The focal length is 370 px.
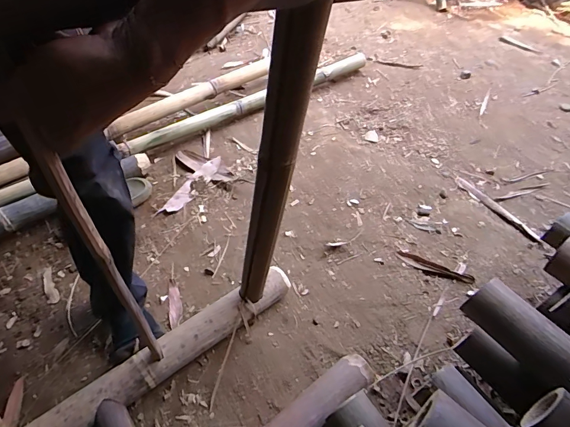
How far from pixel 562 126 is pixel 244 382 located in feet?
4.528

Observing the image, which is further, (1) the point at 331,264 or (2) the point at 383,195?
(2) the point at 383,195

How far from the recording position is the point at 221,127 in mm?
1285

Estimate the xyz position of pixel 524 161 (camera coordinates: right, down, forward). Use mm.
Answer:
(760, -165, 1227)

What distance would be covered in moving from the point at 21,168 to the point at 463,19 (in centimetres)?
206.1

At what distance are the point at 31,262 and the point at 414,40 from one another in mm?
1797

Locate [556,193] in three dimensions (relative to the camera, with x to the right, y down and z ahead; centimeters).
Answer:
(80.1, -5.9, 115.0)

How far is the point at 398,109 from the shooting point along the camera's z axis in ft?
4.618

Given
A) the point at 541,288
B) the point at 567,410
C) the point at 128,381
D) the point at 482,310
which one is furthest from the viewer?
the point at 541,288

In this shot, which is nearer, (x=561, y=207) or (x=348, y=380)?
(x=348, y=380)

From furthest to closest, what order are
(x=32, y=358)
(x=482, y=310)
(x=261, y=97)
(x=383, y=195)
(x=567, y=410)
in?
(x=261, y=97) → (x=383, y=195) → (x=32, y=358) → (x=482, y=310) → (x=567, y=410)

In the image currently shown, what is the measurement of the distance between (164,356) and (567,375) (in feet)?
2.084

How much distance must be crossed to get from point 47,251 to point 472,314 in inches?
38.33

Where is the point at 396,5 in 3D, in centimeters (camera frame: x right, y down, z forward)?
(58.6, -109.8, 199.3)

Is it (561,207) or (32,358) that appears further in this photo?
(561,207)

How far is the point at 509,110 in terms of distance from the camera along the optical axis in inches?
54.79

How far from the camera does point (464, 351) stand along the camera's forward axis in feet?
2.201

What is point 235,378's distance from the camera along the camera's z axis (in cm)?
74.1

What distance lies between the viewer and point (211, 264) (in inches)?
36.07

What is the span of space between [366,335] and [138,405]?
48.4cm

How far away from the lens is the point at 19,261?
90.7cm

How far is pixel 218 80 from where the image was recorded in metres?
1.306

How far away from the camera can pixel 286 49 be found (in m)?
0.387
